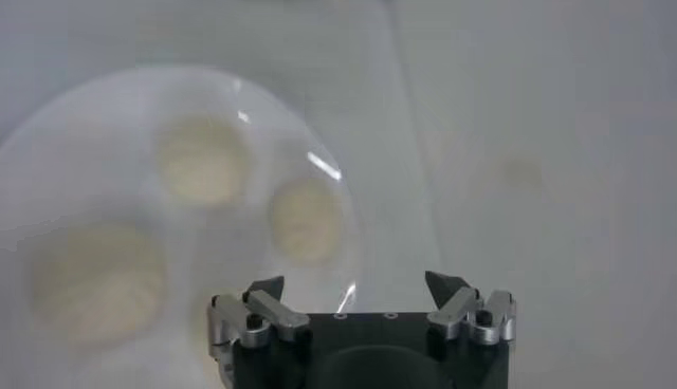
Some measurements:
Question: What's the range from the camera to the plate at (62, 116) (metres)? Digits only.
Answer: 0.251

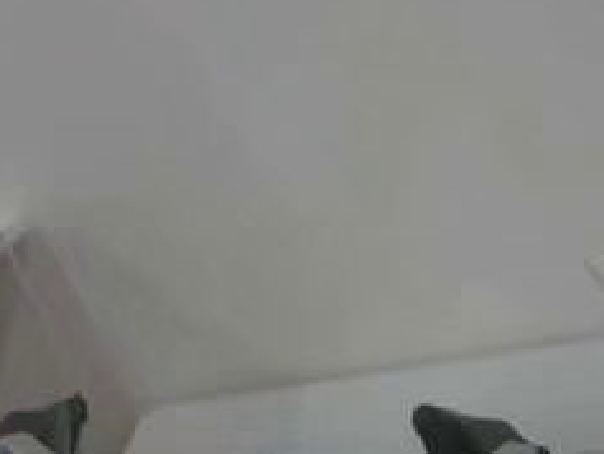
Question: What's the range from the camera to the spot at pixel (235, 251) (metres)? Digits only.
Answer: 0.732

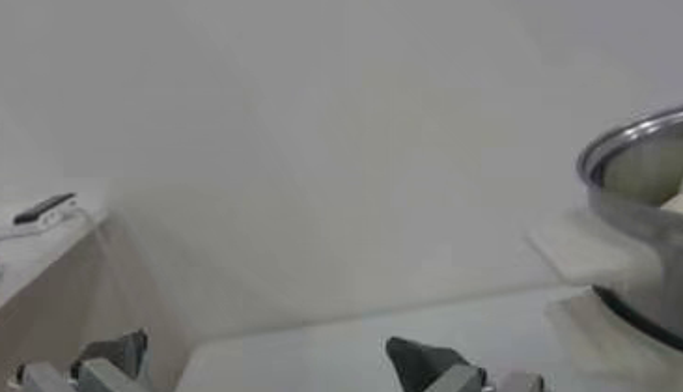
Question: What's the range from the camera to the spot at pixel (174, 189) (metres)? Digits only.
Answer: 0.717

